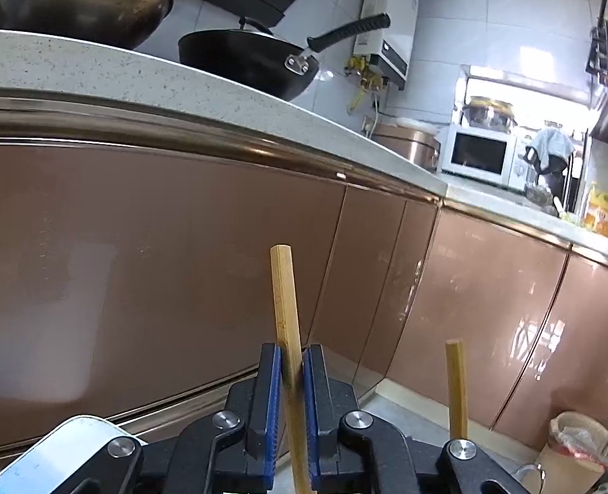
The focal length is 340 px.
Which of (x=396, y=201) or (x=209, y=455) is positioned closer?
(x=209, y=455)

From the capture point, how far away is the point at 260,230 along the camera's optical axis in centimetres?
41.6

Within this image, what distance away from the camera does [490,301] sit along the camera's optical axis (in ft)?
3.03

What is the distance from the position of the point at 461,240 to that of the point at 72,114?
3.376ft

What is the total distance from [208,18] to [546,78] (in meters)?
1.48

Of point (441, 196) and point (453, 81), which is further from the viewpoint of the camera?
point (453, 81)

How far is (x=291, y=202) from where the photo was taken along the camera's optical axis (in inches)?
17.59

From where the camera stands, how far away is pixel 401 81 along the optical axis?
1.45 metres

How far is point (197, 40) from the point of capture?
1.819 feet

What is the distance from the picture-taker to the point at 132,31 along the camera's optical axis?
15.26 inches

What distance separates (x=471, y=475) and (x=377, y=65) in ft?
5.00

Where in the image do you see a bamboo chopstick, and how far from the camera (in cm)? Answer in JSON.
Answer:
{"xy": [288, 308], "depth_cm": 12.5}

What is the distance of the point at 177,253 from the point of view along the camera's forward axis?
0.33m

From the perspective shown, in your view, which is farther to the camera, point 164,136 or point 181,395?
point 181,395

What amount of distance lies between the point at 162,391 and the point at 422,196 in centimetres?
76.1

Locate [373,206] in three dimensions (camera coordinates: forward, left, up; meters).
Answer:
(0.638, -0.134, 0.079)

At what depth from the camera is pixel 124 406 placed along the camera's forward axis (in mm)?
318

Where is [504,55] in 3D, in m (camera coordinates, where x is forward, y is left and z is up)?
(1.258, -0.994, 0.955)
